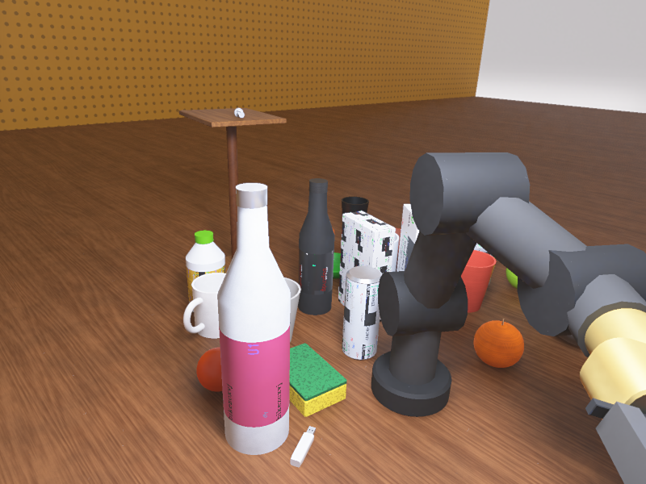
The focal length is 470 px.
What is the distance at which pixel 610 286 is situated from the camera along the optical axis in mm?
380

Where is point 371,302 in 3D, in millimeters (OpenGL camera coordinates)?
(69, -86, -664)

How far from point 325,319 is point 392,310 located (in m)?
0.26

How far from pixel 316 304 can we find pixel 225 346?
33.1cm

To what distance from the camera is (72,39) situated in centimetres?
244.8

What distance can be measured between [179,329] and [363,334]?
301 mm

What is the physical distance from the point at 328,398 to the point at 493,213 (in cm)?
31.9

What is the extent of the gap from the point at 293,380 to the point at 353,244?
26.6 cm

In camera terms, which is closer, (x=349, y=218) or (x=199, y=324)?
(x=199, y=324)

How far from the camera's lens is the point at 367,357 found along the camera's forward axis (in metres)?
0.70

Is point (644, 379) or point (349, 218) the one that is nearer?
point (644, 379)

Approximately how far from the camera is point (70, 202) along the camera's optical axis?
1341mm

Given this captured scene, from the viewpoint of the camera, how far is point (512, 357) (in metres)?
0.67

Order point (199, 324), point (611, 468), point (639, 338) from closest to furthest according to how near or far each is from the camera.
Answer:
point (639, 338) < point (611, 468) < point (199, 324)

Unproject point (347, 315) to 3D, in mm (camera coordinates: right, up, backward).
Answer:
(36, -107, -683)

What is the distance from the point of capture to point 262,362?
488mm

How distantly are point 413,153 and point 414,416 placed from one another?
171.4 cm

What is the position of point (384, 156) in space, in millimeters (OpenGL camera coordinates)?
(273, 380, -2093)

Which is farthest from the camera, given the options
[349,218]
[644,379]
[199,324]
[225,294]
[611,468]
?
[349,218]

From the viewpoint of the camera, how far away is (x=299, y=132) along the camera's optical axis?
260.1 centimetres

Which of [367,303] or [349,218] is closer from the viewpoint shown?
[367,303]

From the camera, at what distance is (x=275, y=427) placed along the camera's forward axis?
530 millimetres

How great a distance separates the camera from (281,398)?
1.713 feet
